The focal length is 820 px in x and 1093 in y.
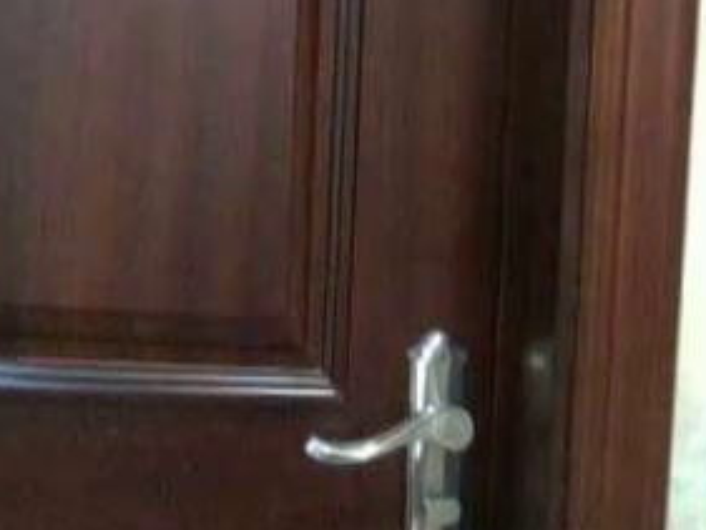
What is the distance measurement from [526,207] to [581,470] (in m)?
0.14

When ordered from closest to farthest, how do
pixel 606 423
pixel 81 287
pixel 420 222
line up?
pixel 606 423 < pixel 81 287 < pixel 420 222

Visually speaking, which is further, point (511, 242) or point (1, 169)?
point (511, 242)

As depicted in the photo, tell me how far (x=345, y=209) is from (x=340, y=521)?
0.16 meters

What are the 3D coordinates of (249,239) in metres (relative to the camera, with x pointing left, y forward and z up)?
(0.069, 0.558, 0.012)

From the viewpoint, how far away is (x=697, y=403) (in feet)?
1.72

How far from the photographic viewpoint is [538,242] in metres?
0.54

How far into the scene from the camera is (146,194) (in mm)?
545

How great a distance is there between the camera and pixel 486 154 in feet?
1.94

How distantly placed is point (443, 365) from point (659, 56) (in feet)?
0.67

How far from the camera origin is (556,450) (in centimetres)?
50.7

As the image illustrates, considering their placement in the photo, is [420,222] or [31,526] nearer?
[31,526]

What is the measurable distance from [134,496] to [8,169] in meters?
0.18

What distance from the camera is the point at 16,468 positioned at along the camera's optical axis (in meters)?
0.52

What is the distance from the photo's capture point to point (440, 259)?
58.2cm

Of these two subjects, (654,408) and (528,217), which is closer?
(654,408)

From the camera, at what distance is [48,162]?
532 millimetres

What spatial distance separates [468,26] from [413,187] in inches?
3.69

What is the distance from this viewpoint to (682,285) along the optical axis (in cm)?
52.3

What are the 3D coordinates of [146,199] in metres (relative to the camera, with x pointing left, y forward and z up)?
(0.136, 0.545, 0.032)

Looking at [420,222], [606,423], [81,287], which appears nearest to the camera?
[606,423]

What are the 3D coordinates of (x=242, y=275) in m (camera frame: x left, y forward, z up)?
(0.074, 0.556, -0.006)

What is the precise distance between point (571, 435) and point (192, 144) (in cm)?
28.4
